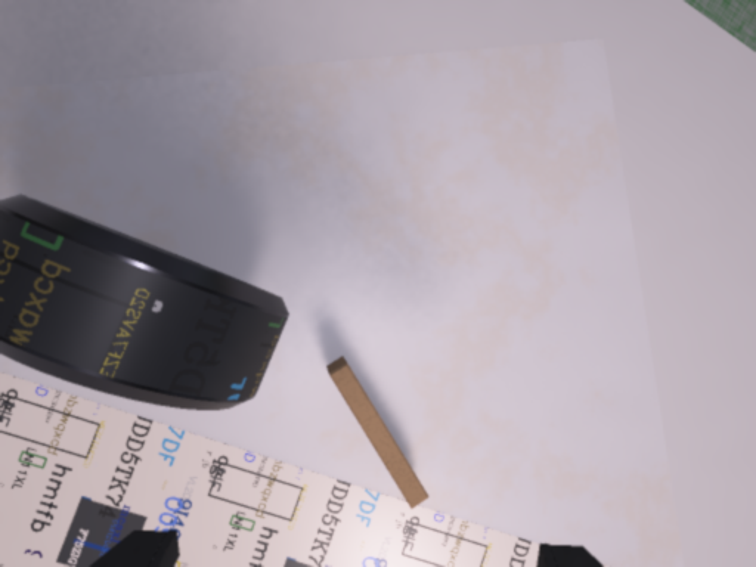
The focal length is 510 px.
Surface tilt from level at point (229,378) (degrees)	56°
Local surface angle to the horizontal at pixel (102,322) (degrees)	10°
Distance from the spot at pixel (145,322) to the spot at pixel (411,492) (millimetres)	114 millimetres
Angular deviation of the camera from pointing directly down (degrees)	8°
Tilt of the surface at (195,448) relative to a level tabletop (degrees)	0°
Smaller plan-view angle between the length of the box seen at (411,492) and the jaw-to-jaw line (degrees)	57°
